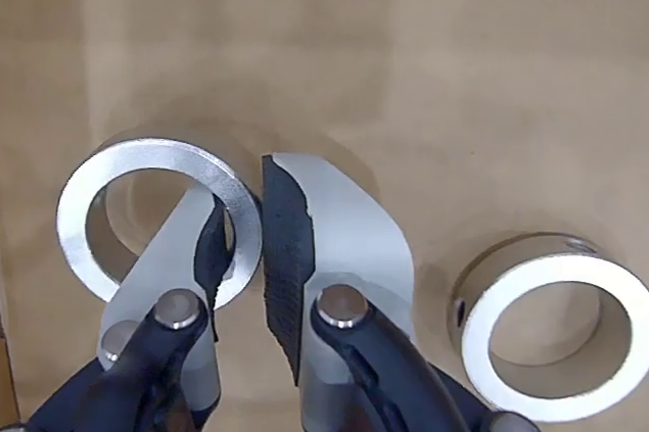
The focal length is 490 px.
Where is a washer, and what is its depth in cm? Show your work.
Pixel: (572, 388)
Endpoints: (464, 365), (646, 287)
Apparent span = sqrt((646 - 464)**2 + (365 - 287)**2) = 198 px
Physical span ~ 5.0 cm
Distance from the camera = focal length * physical span / apparent span = 490 * 5.0 / 198 = 12.4 cm
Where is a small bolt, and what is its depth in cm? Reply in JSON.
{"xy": [340, 306], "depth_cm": 8.5}
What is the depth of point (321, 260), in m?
0.096
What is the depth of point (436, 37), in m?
0.122
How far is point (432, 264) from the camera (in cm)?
13.8
